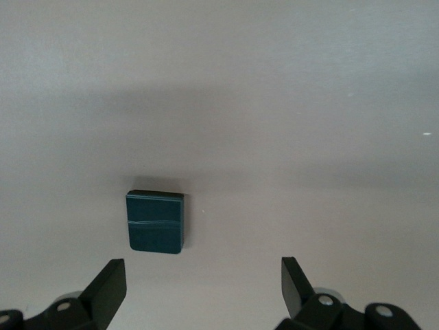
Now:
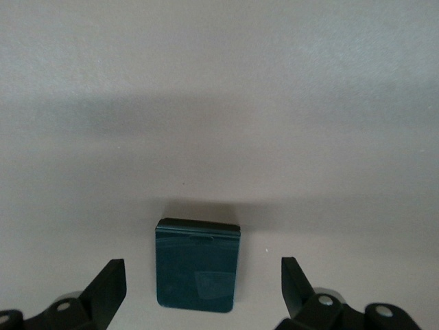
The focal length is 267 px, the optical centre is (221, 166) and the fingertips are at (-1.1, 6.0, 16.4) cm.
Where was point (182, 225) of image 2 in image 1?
[147, 193]
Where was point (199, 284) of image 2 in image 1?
[157, 234]
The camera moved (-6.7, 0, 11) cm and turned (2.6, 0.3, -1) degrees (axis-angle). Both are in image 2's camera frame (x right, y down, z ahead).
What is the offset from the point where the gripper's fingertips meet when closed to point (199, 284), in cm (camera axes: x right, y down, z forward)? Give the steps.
Same point in image 1: (157, 234)
Lens distortion: small
With the camera's turn undone = (157, 234) rotated by (-2.6, -0.3, 1) degrees = (153, 246)
Disparity in x = 153 - 199 = -46 px
Pixels from centre = 153 - 221 = -68 px
Depth = (focal length * move right - pixels from centre * move ahead) / disparity = (267 * (-6.7) - (-68) * 11) / (-46) = (-1788.9 - (-748)) / (-46) = -1040.9 / (-46) = 22.6 cm
Right of the camera = (x - centre x) * depth / focal length = (199 - 221) * 22.6 / 267 = -1.9 cm
Down from the camera = (y - centre y) * depth / focal length = (284 - 166) * 22.6 / 267 = 10.0 cm
From the fingertips = (right, down, depth) - fingertips = (-1.9, 10.0, 22.6) - (-1.1, 6.0, 16.4) = (-0.8, 4.0, 6.2) cm
Between the fingers? no
